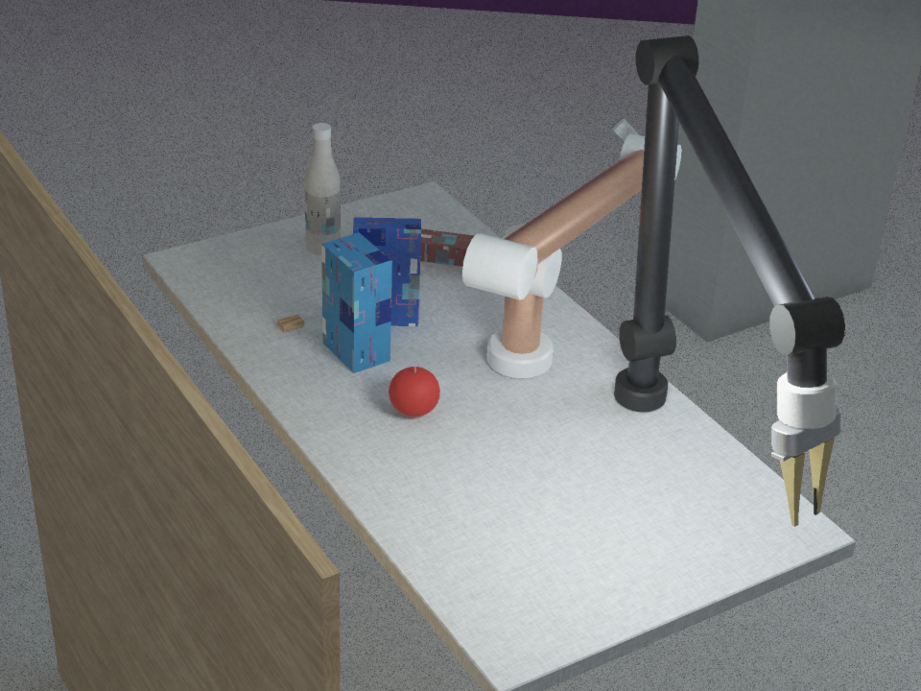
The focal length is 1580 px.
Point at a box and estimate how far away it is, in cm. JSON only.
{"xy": [356, 301], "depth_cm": 236.9}
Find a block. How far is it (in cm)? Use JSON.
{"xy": [291, 322], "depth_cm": 252.8}
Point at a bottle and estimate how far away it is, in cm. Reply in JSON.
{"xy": [321, 192], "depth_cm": 265.5}
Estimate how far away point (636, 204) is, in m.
4.751
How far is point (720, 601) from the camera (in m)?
2.063
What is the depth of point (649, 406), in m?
2.380
